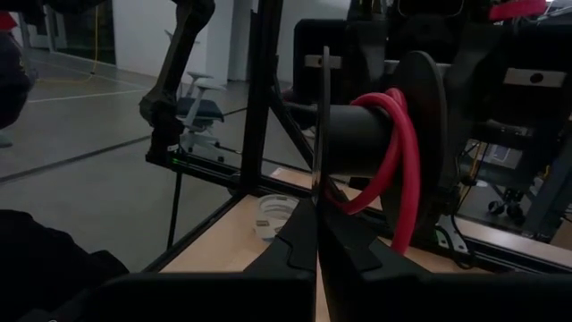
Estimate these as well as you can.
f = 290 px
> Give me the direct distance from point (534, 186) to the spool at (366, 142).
Just about 2760 mm.
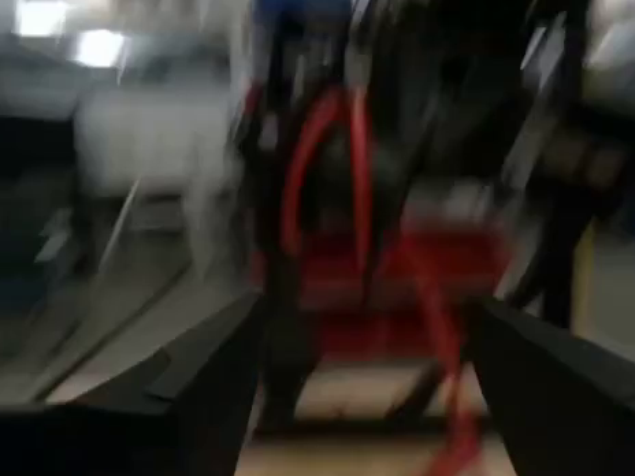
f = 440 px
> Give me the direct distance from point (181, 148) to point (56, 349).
Just about 2603 mm.
